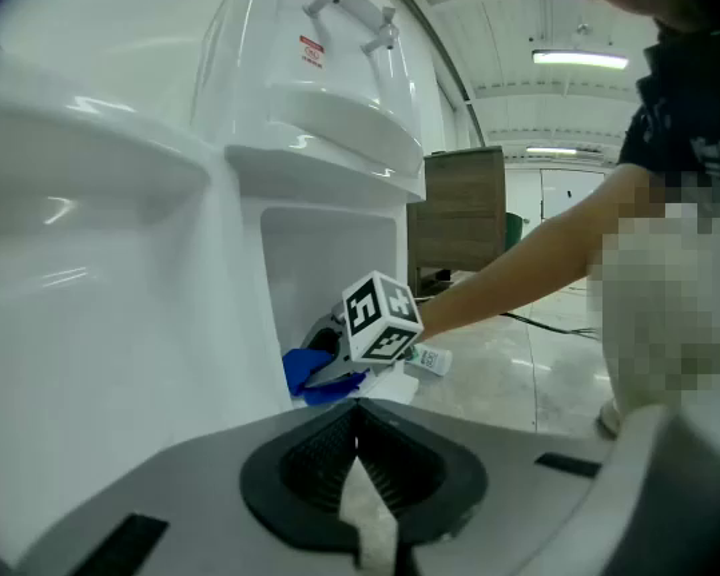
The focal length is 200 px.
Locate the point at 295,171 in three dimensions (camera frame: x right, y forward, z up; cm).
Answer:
(-5.2, 15.1, 9.7)

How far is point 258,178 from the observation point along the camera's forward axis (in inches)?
5.47

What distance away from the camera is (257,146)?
0.109 meters

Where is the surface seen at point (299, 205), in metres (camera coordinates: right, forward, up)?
(-0.060, 0.191, 0.084)

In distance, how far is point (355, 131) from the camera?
152mm

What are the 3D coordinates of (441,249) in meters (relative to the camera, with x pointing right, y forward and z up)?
(0.409, 0.976, 0.197)

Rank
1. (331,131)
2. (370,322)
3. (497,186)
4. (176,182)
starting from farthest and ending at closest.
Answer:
(497,186)
(370,322)
(331,131)
(176,182)

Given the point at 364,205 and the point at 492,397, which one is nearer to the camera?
the point at 364,205

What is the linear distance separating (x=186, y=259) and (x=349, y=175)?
0.513 feet

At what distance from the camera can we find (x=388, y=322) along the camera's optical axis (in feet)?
0.617

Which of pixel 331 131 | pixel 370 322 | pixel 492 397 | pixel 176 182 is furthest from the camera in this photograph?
pixel 492 397

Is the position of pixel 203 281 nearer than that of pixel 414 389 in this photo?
Yes

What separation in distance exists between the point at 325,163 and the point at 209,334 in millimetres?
156

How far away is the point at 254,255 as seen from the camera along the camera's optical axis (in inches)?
6.02

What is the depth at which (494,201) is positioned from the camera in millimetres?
762

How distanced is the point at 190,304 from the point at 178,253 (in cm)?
3.1

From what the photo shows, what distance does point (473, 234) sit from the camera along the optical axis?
33.87 inches

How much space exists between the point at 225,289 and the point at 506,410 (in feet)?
1.707

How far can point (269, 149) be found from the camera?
0.115 metres

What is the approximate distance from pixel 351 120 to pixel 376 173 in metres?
0.065

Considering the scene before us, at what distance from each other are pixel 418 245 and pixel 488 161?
1.713 feet

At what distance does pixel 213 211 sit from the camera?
0.326 feet
